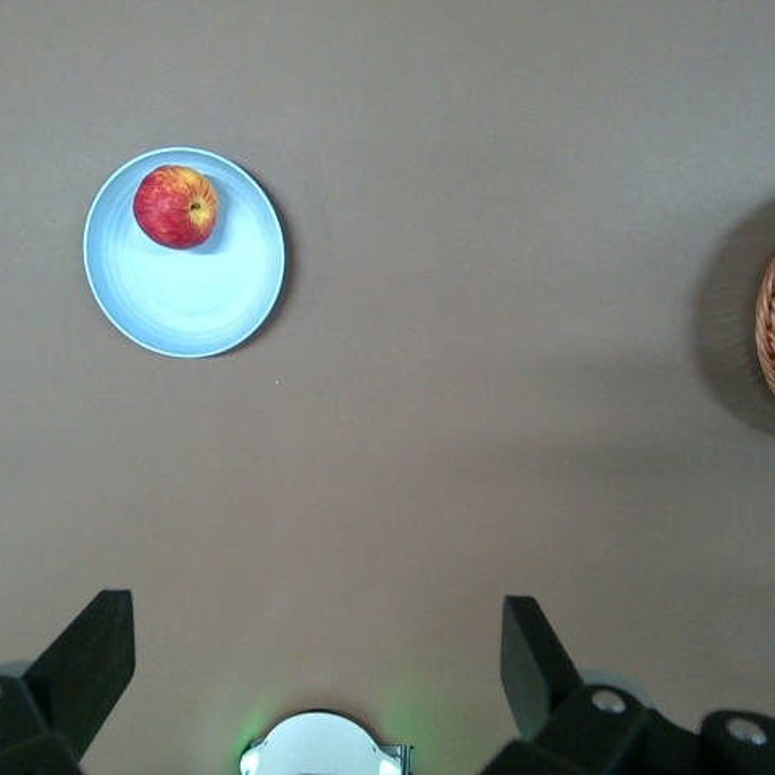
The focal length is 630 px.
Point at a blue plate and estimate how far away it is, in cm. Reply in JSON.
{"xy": [189, 302], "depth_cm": 62.8}
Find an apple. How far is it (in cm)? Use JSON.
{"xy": [176, 201], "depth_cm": 55.3}
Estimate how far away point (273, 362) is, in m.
0.640
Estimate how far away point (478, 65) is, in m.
0.575
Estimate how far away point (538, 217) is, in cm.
59.7
